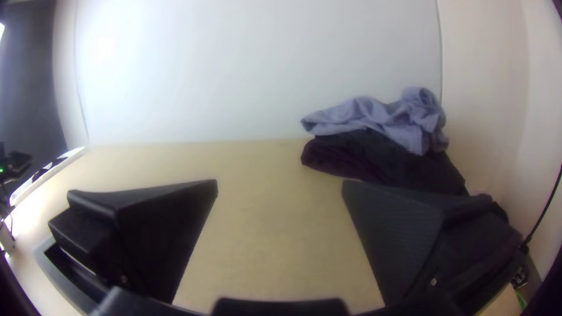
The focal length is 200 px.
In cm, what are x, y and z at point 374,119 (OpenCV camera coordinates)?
(15.3, -2.5, 30.4)

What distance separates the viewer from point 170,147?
0.58 metres

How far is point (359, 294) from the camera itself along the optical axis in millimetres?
146

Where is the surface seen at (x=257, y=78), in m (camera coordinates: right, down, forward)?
(-0.077, -0.182, 0.634)

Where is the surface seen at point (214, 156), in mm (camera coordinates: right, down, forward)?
(-173, 58, 499)

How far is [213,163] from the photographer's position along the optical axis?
461mm

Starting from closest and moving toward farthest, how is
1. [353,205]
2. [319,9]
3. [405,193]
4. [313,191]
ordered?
[405,193] < [353,205] < [313,191] < [319,9]

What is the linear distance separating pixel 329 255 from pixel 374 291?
7.4 centimetres

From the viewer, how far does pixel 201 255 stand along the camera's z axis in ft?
0.69

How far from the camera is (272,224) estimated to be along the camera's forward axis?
268 mm

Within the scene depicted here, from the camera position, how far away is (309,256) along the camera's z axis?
209mm

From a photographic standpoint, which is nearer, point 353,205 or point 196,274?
point 353,205

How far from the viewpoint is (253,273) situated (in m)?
0.19

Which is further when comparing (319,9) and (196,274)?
(319,9)

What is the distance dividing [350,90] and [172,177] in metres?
0.58

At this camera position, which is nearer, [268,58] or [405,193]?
[405,193]

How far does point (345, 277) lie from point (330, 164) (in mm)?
229

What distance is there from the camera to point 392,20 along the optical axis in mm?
533

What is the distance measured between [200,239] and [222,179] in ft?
0.53

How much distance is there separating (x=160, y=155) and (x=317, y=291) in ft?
1.80

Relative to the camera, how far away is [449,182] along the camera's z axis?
0.22 m

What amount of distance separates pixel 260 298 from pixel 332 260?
9.5 centimetres

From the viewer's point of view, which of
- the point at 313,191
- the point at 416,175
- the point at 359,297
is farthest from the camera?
the point at 313,191
